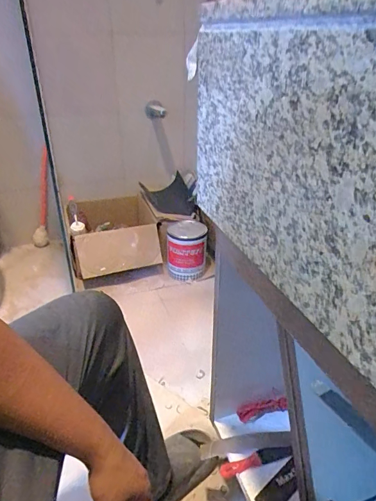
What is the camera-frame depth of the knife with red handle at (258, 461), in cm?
72.1
